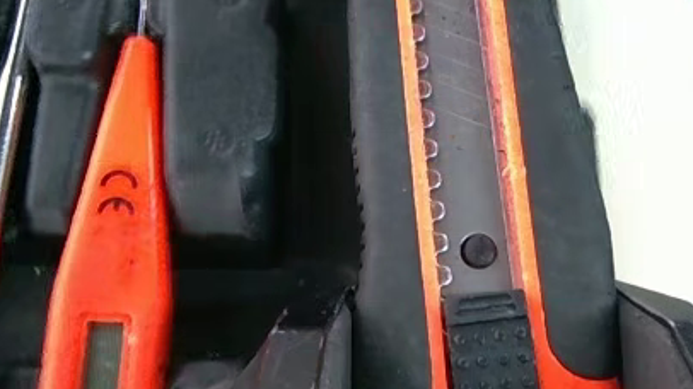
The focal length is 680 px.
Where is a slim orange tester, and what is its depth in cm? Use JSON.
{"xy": [96, 374], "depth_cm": 9.8}
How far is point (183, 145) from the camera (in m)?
0.108
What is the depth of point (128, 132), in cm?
11.0
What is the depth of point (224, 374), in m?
0.100
